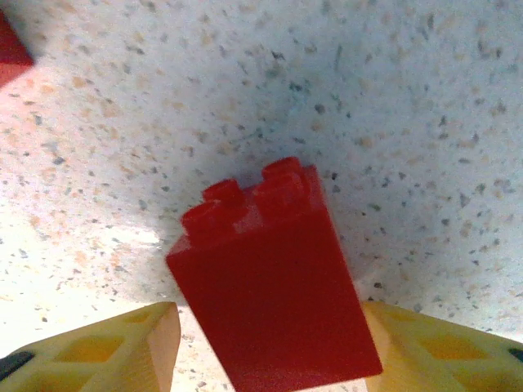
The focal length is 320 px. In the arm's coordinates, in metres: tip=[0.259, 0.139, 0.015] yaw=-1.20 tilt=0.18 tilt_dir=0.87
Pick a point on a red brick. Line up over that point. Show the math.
Red brick: pixel (274, 303)
Spot straight below the gripper: (267, 318)
Offset right in the image ≈ 0.003 m
Offset up in the image ≈ 0.018 m
Image right, in the arm's axes = (cos(yaw), sin(yaw)) = (cos(-1.20), sin(-1.20)) = (0.362, -0.932)
Image up, in the arm's axes = (-sin(yaw), cos(yaw)) = (0.932, 0.362)
Move = offset right × image right + offset up × image up = 0.003 × (0.362, -0.932) + 0.018 × (0.932, 0.362) = (0.018, 0.004) m
Target = tip + move = (0.259, 0.139) + (0.018, 0.004) = (0.277, 0.143) m
Length of the move = √(0.018² + 0.004²) = 0.018 m
Lined up to begin with (within 0.02 m)? 0.018 < 0.02, so yes
